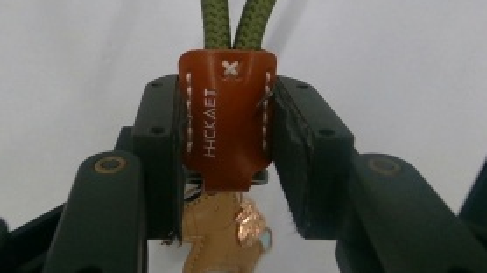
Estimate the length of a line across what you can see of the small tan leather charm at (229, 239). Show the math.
Actual size ≈ 3.4 cm
Endpoints: (183, 239), (261, 239)
Size in pixels = 261 - 183 = 78 px
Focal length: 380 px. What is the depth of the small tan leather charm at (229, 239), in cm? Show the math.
Depth = focal length * actual size / size in pixels = 380 * 3.4 / 78 = 16.6 cm
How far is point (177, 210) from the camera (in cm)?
8.0
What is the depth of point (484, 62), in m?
0.178
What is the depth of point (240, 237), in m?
0.158
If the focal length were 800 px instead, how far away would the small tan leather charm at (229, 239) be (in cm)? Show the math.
Depth = focal length * actual size / size in pixels = 800 * 3.4 / 78 = 34.9 cm
